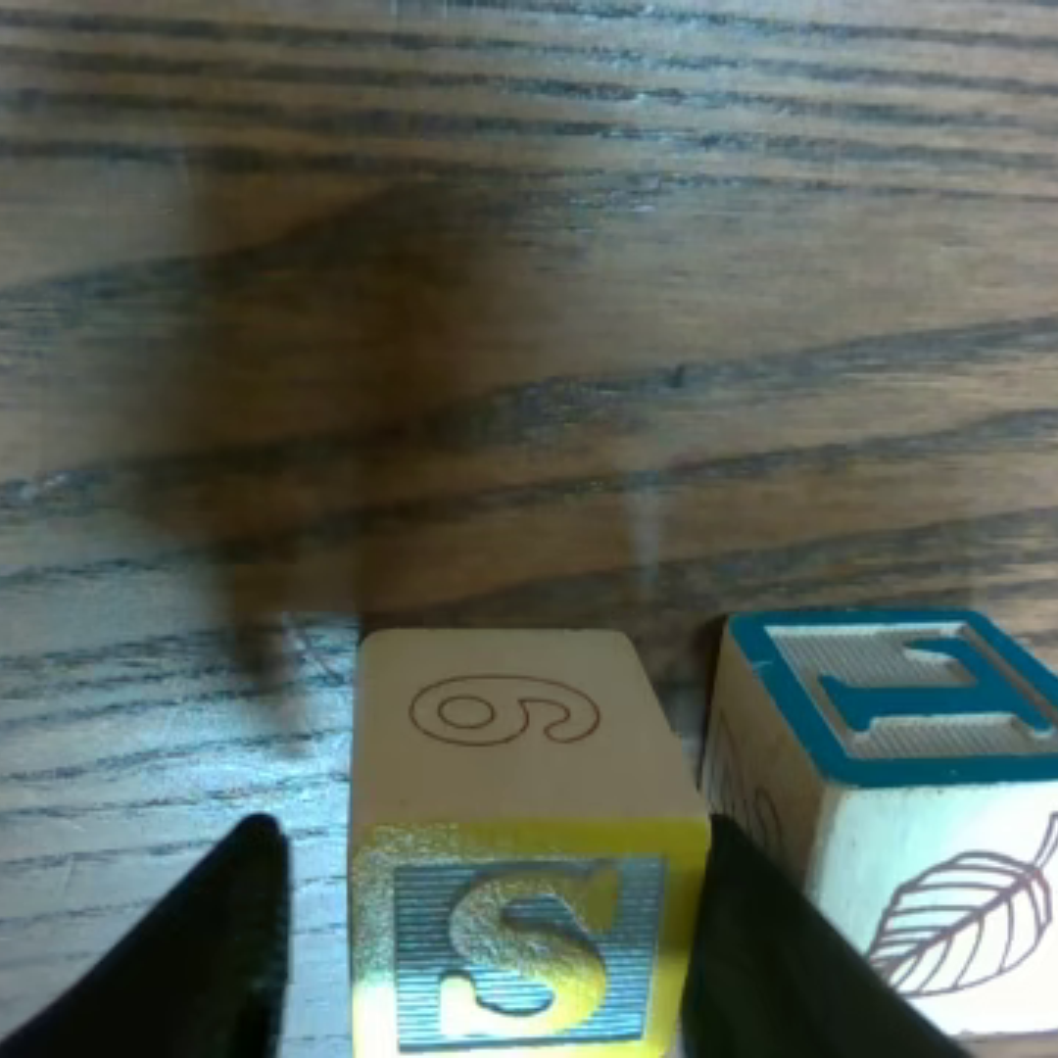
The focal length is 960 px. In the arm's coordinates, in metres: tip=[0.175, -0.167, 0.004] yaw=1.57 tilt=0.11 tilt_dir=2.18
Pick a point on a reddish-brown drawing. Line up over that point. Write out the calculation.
Reddish-brown drawing: at (474, 709)
Spot straight below the gripper: (464, 868)
Offset right in the picture ≈ 0.001 m
Offset up in the picture ≈ 0.019 m
Picture right, in the arm's axes = (cos(yaw), sin(yaw)) = (cos(1.57), sin(1.57)) = (0.001, 1.000)
Picture up, in the arm's axes = (-sin(yaw), cos(yaw)) = (-1.000, 0.001)
Move = offset right × picture right + offset up × picture up = 0.001 × (0.001, 1.000) + 0.019 × (-1.000, 0.001) = (-0.019, 0.001) m
Target = tip + move = (0.175, -0.167) + (-0.019, 0.001) = (0.156, -0.166) m
Length of the move = √((-0.019)² + 0.001²) = 0.019 m
Lined up before the move (within 0.02 m)? 0.019 < 0.02, so yes
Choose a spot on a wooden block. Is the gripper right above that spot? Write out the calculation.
Wooden block: at (533, 824)
Spot straight below the gripper: (464, 868)
Offset right in the picture ≈ 0.004 m
Offset up in the picture ≈ 0.019 m
Picture right, in the arm's axes = (cos(yaw), sin(yaw)) = (cos(1.57), sin(1.57)) = (0.001, 1.000)
Picture up, in the arm's axes = (-sin(yaw), cos(yaw)) = (-1.000, 0.001)
Move = offset right × picture right + offset up × picture up = 0.004 × (0.001, 1.000) + 0.019 × (-1.000, 0.001) = (-0.019, 0.004) m
Target = tip + move = (0.175, -0.167) + (-0.019, 0.004) = (0.156, -0.163) m
Length of the move = √((-0.019)² + 0.004²) = 0.019 m
Lined up (within 0.02 m)? 0.019 < 0.02, so yes
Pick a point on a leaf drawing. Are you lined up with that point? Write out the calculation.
Leaf drawing: at (962, 924)
Spot straight below the gripper: (464, 868)
Offset right in the picture ≈ 0.043 m
Offset up in the picture ≈ 0.005 m (measured in the arm's xy plane; from this camera angle, the point appears below the landing spot)
Picture right, in the arm's axes = (cos(yaw), sin(yaw)) = (cos(1.57), sin(1.57)) = (0.001, 1.000)
Picture up, in the arm's axes = (-sin(yaw), cos(yaw)) = (-1.000, 0.001)
Move = offset right × picture right + offset up × picture up = 0.043 × (0.001, 1.000) + 0.005 × (-1.000, 0.001) = (-0.005, 0.043) m
Target = tip + move = (0.175, -0.167) + (-0.005, 0.043) = (0.170, -0.124) m
Length of the move = √((-0.005)² + 0.043²) = 0.043 m
Lined up (within 0.02 m)? 0.043 ≥ 0.02, so no
